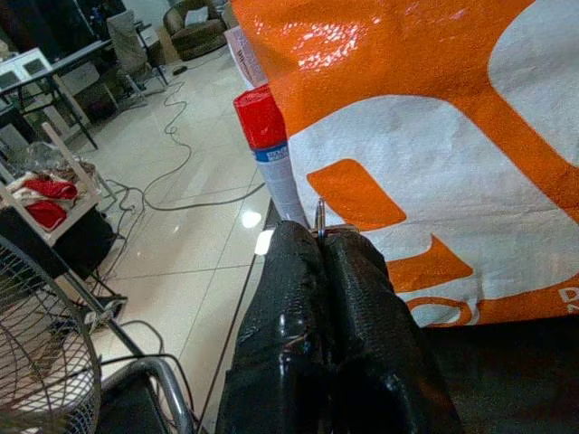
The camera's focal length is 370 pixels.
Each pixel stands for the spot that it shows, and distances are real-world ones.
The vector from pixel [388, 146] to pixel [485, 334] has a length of two hundred six millimetres.
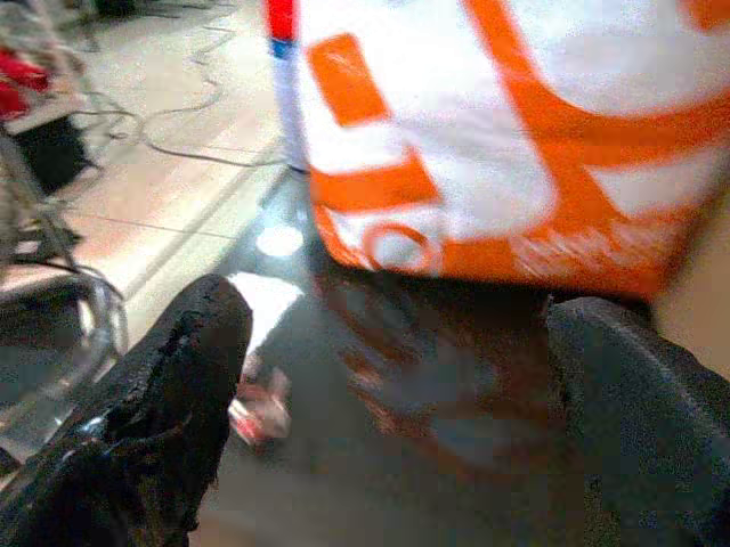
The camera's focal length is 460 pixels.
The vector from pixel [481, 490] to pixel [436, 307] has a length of one hundred forty-one millimetres.
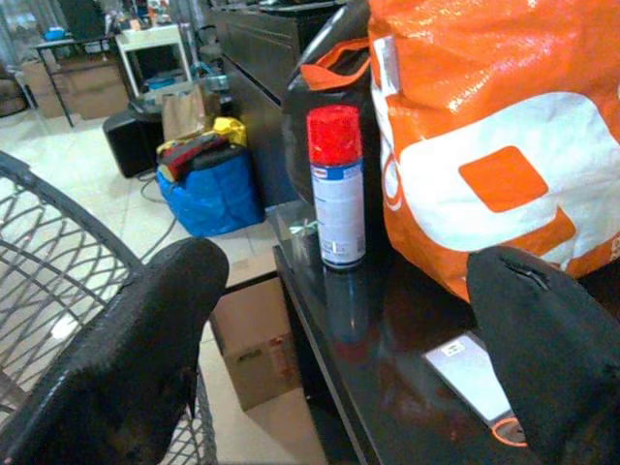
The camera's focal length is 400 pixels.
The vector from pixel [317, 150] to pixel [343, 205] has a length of seventy-five millimetres.
